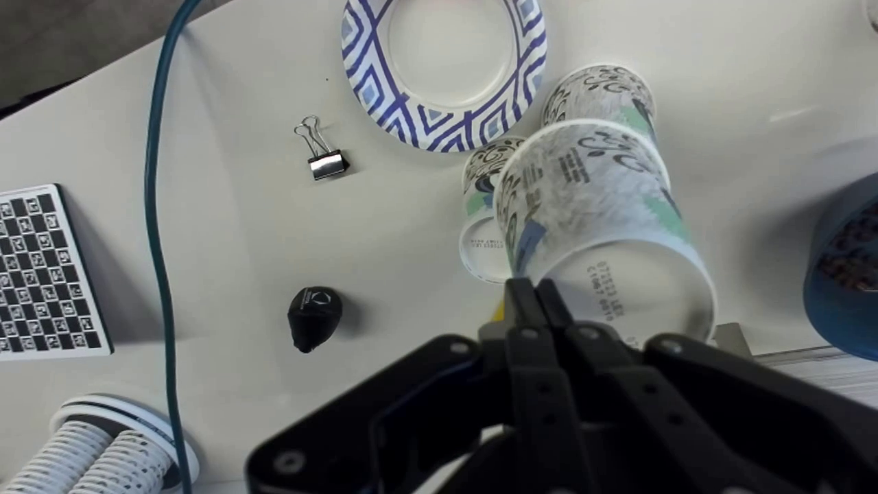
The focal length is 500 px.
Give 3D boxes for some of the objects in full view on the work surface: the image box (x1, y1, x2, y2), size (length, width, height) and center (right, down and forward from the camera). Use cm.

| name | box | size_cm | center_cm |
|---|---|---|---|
| black binder clip | [294, 115, 350, 180] | [5.5, 3.3, 1.5] | [-11.0, -8.9, 46.3] |
| small black object | [287, 287, 342, 353] | [5.1, 4.5, 5.6] | [-13.2, 7.2, 54.8] |

